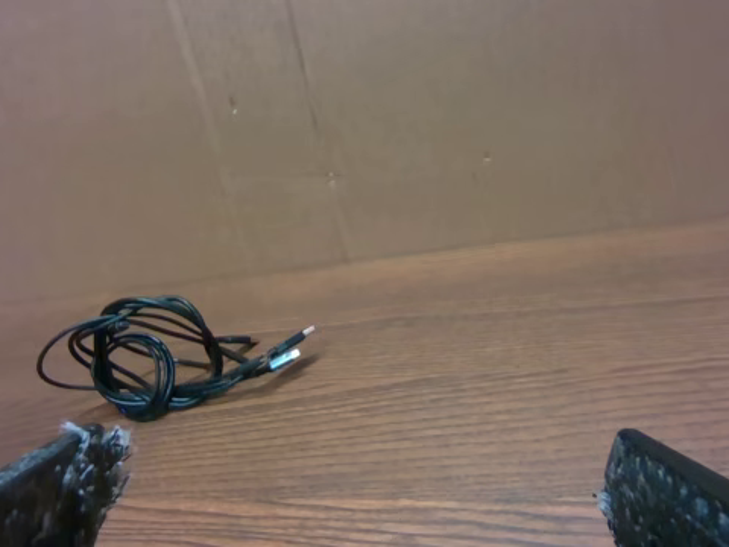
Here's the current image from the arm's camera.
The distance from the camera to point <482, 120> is 55.6 centimeters.
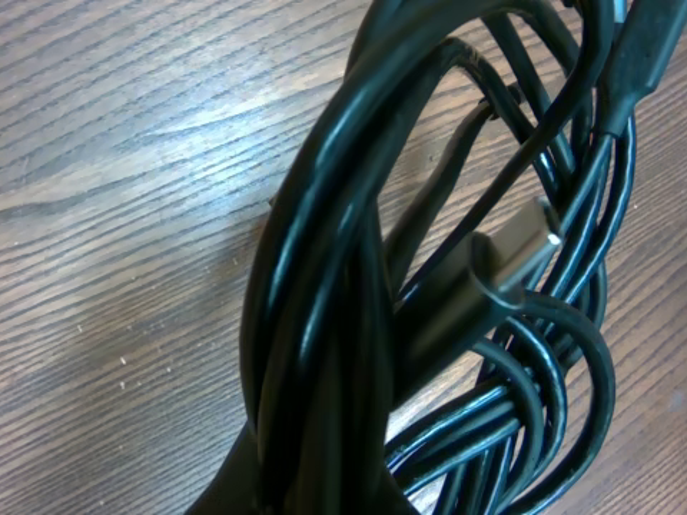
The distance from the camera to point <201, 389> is 20.7 centimeters.
